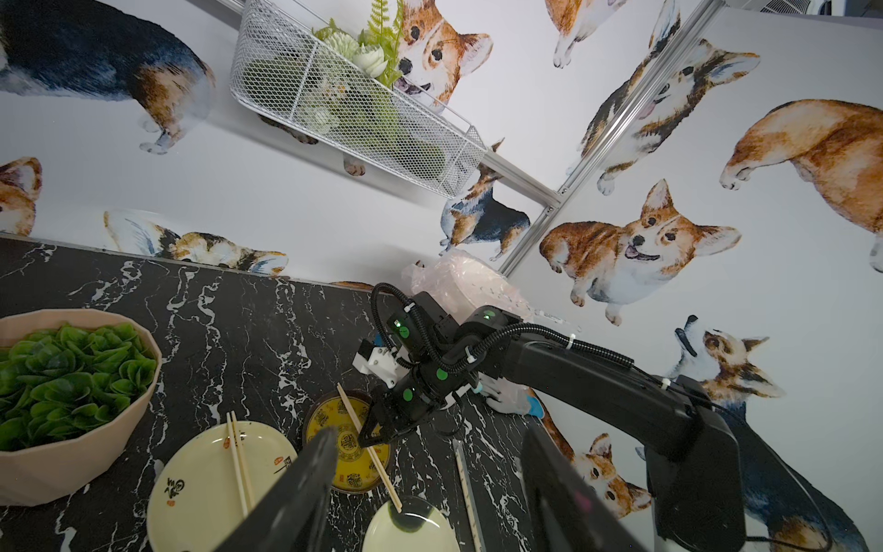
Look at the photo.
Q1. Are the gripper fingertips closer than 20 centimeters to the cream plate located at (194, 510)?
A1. No

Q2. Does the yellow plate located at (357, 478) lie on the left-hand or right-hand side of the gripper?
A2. Left

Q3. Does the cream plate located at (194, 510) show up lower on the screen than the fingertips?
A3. Yes

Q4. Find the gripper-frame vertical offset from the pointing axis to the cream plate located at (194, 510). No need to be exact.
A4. 27 centimeters down

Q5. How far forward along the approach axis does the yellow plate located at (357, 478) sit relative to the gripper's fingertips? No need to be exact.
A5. ~20 centimeters

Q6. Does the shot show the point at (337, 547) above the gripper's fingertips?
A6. No

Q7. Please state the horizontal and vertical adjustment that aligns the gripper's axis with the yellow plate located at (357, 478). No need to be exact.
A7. 11 centimeters left and 36 centimeters down

